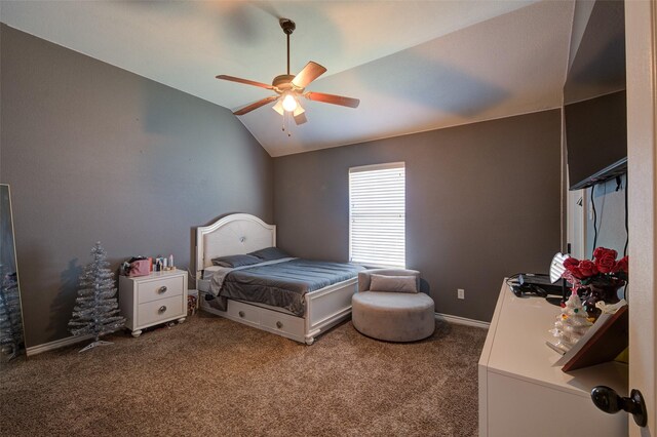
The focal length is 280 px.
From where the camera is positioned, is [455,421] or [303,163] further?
[303,163]

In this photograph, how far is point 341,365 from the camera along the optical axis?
2371 mm

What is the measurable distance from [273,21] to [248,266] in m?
2.79

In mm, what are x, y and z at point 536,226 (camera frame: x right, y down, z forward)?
(2138, 79, 2928)

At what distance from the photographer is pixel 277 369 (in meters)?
2.31

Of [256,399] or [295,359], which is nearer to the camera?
[256,399]

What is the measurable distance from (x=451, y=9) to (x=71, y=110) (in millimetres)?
3543

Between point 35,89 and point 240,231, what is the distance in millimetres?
2576

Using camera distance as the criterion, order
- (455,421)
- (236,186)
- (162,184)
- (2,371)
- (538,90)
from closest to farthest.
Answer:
(455,421) < (2,371) < (538,90) < (162,184) < (236,186)

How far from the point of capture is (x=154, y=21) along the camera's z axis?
91.4 inches

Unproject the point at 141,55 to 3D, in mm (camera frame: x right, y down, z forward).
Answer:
(-1881, -1634, 2857)

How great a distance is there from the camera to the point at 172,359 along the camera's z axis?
2457 mm

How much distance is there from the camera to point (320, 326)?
2914 millimetres

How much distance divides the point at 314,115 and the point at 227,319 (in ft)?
9.31

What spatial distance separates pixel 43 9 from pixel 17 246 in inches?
78.0

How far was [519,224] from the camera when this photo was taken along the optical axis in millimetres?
3010

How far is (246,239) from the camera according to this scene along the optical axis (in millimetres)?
4402

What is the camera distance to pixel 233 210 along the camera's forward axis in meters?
4.33

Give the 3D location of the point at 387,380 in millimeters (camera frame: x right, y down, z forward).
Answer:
(447, 1224, 2154)

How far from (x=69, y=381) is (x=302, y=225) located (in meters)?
3.12

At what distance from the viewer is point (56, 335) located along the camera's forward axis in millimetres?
2713

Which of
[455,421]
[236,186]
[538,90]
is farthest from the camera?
[236,186]

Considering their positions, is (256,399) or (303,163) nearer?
(256,399)
